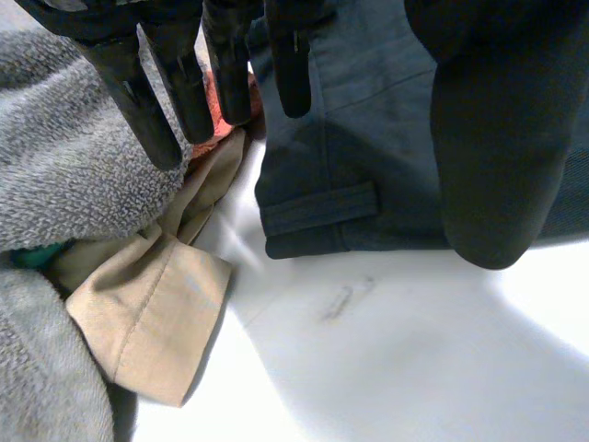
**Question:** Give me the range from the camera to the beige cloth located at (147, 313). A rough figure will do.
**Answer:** 16 cm.

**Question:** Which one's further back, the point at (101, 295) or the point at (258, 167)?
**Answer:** The point at (258, 167).

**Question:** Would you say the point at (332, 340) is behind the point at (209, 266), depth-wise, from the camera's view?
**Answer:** No.

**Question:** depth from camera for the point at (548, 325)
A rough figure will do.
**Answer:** 10 cm.

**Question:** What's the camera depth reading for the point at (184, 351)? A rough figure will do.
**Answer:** 16 cm.

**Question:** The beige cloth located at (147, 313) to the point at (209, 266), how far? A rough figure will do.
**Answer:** 4 cm.

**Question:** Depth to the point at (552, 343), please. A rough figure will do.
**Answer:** 10 cm.

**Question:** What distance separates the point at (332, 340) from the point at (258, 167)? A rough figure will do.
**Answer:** 16 cm.

